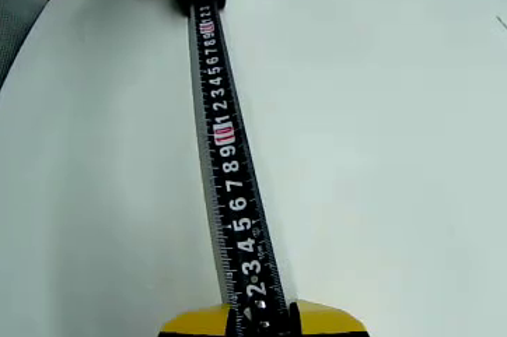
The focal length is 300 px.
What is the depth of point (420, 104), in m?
0.179
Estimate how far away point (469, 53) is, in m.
0.209
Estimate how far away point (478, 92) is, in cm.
18.6
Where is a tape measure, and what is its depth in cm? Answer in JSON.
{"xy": [238, 227], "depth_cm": 13.2}
